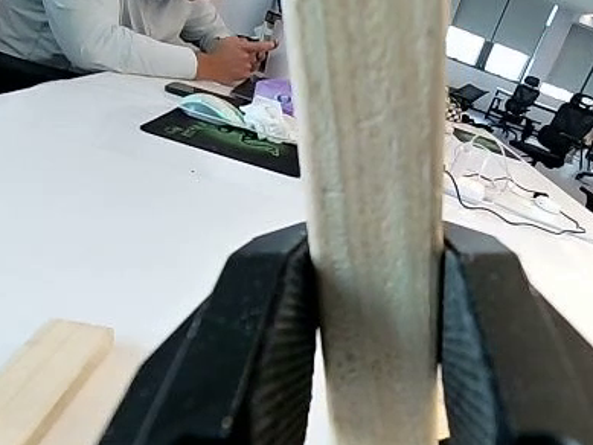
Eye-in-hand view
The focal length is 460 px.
In this photo, does the leg at (369, 185) lie less than 3.7 centimeters from the point the shot was taken from? Reply YES or NO.
NO.
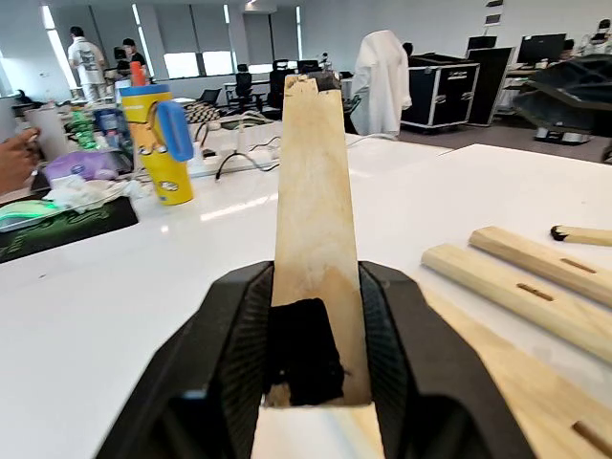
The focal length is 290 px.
In this photo, does point (303, 295) lie less than 20 centimeters from the point the shot was taken from? Reply YES or NO.
YES.
